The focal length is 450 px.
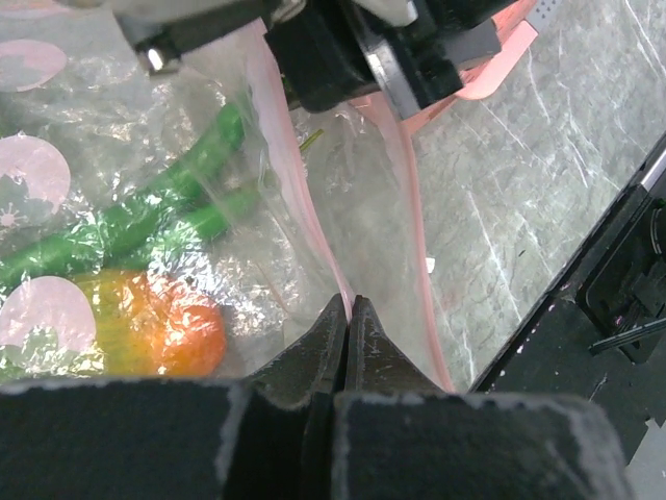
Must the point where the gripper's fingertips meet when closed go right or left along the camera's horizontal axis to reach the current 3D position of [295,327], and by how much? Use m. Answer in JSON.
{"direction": "left", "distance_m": 0.028}

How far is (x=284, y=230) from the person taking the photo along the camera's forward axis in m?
0.256

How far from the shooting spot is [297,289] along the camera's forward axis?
254 millimetres

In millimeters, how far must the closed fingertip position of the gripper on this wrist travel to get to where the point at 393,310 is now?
123

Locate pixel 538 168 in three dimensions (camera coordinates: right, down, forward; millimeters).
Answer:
(148, -59, 311)

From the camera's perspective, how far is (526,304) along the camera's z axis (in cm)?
29.0

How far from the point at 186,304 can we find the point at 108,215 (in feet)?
0.198

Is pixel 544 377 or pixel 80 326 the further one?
pixel 544 377

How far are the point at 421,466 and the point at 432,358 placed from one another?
0.821 ft

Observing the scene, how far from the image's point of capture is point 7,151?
0.739 ft

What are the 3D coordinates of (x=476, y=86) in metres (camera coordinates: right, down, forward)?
(0.068, -0.077, 0.207)

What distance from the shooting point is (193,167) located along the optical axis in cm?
25.0

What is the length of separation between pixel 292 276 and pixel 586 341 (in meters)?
0.206

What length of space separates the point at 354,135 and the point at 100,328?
174 millimetres

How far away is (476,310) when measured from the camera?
28.1cm

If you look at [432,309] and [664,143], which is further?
[664,143]

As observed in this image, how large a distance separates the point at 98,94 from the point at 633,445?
396mm

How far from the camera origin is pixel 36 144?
0.762 ft

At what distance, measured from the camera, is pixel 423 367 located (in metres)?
0.266

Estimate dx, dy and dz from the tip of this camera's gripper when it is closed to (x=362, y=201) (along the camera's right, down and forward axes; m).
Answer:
(0.011, -0.048, 0.125)

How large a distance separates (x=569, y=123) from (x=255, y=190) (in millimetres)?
241

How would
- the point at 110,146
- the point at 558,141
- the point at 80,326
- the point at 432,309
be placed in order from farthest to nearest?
the point at 558,141, the point at 432,309, the point at 110,146, the point at 80,326

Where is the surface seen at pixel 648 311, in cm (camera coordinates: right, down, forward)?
(22.4, 4.4, 29.7)

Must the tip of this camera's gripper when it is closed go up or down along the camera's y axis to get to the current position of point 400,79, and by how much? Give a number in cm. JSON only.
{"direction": "up", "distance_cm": 5.6}

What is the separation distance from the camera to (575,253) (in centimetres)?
30.7

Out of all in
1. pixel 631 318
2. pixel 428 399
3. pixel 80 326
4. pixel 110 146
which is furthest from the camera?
pixel 631 318

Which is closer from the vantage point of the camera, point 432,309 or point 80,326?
point 80,326
